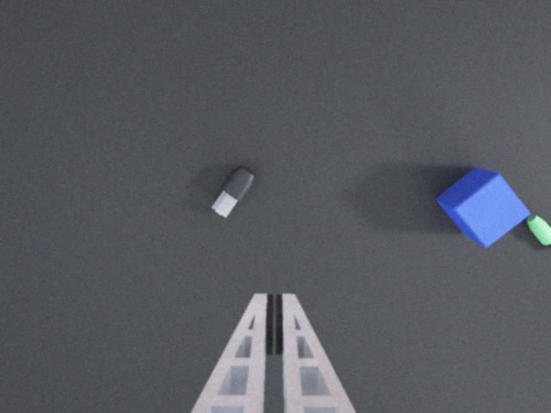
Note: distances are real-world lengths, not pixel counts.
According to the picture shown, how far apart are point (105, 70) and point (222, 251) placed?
0.468 ft

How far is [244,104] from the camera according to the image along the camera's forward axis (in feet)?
0.90

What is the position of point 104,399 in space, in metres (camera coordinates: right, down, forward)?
(-0.132, 0.149, 0.322)

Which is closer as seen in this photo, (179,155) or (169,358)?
(179,155)

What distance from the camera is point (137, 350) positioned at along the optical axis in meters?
0.31

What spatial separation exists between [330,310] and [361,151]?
0.380ft

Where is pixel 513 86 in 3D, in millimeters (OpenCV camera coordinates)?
(152, -77, 267)

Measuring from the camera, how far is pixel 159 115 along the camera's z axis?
0.908 feet

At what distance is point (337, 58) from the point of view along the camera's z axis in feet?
0.87

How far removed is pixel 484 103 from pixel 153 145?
0.22 m

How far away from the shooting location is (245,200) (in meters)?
0.29

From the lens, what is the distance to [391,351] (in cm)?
30.7

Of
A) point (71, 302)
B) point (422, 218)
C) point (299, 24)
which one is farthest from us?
point (71, 302)

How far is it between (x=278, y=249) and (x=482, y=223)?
0.431ft

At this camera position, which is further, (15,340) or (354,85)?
(15,340)

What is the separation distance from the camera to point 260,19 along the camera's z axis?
26.3 centimetres

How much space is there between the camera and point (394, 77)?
0.27 m
